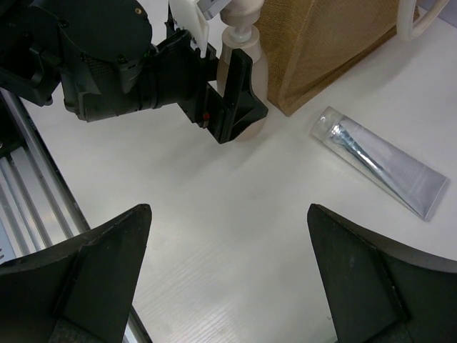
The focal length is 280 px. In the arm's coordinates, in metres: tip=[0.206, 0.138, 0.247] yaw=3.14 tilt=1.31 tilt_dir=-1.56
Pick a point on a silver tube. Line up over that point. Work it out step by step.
Silver tube: at (418, 186)
Spot straight below the gripper: (240, 267)
Gap right in the image: about 0.247 m
Gap up in the image: about 0.099 m
Image right, in the arm's axes = (cos(yaw), sin(yaw)) = (cos(3.14), sin(3.14)) = (-1.000, 0.002)
Image up, in the arm's axes = (-sin(yaw), cos(yaw)) = (-0.002, -1.000)
Move = gap right * image right + gap up * image up = 0.247 * (-1.000, 0.002) + 0.099 * (-0.002, -1.000) = (-0.247, -0.099) m
Target = tip + move = (0.206, 0.138) + (-0.247, -0.099) = (-0.041, 0.039) m
Distance to move = sqrt((-0.247)^2 + (-0.099)^2) = 0.266 m
Already lined up (within 0.02 m)? 0.266 >= 0.02, so no
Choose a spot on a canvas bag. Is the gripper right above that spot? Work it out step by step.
Canvas bag: at (313, 39)
Spot straight below the gripper: (240, 267)
Gap right in the image: about 0.098 m
Gap up in the image: about 0.248 m
Image right, in the arm's axes = (cos(yaw), sin(yaw)) = (cos(3.14), sin(3.14)) = (-1.000, 0.002)
Image up, in the arm's axes = (-sin(yaw), cos(yaw)) = (-0.002, -1.000)
Move = gap right * image right + gap up * image up = 0.098 * (-1.000, 0.002) + 0.248 * (-0.002, -1.000) = (-0.098, -0.248) m
Target = tip + move = (0.206, 0.138) + (-0.098, -0.248) = (0.108, -0.110) m
Distance to move = sqrt((-0.098)^2 + (-0.248)^2) = 0.267 m
Lined up (within 0.02 m)? 0.267 >= 0.02, so no
